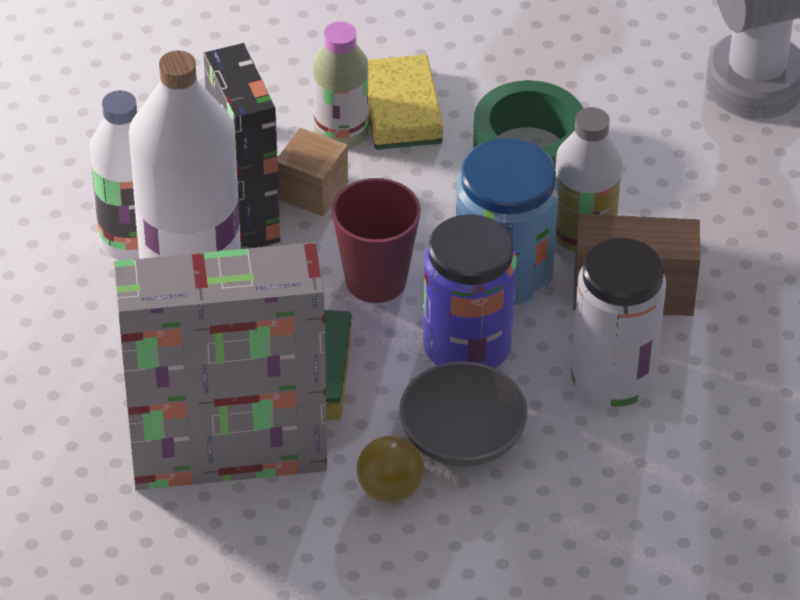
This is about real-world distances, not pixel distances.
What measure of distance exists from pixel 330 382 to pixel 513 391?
6.21 inches

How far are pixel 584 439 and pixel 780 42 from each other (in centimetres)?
46.7

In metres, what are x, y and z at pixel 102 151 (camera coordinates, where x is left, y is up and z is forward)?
(0.261, 0.130, 2.564)

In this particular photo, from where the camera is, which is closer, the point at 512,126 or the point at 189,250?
the point at 189,250

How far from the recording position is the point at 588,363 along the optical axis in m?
2.51

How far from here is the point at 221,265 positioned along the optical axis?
7.686ft

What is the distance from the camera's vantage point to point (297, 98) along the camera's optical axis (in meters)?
2.80

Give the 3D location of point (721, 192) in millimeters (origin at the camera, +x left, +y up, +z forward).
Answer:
(-299, 100, 2718)

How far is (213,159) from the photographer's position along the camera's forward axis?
241.3 centimetres

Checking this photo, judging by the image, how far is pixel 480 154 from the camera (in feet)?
8.40

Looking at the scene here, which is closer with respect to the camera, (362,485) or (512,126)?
(362,485)

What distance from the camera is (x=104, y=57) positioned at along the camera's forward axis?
283.4cm

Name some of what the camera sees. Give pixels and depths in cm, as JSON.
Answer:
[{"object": "sponge", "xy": [403, 103], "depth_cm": 275.8}, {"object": "cup", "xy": [376, 236], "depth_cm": 263.7}]

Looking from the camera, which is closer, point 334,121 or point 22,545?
point 22,545

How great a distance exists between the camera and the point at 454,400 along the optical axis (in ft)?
8.32

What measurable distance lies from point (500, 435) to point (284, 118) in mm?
440

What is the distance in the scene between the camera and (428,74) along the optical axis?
9.136 ft

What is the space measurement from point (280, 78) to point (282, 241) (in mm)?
215
